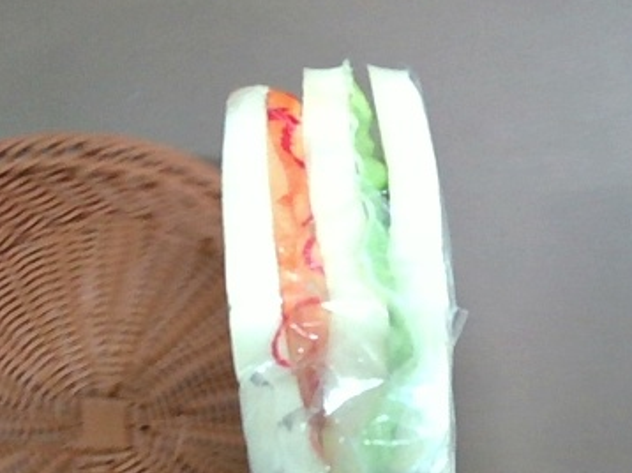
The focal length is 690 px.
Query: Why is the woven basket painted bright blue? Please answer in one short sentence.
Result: The basket isn't blue; it's brown.
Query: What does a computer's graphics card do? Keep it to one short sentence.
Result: It processes and produces the images shown on the screen.
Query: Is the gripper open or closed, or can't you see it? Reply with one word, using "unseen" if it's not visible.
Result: Unseen
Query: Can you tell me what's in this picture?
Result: A sandwich with orange-red and green fillings, wrapped in clear plastic, is in front of a brown woven basket on a plain grayish surface.
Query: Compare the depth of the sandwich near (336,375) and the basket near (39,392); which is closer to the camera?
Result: From the camera's viewpoint, the closer of the sandwich near (336,375) and the basket near (39,392) is the sandwich.
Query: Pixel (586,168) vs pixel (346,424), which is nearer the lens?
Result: Between pixel (586,168) and pixel (346,424), the lens is nearest to pixel (346,424).
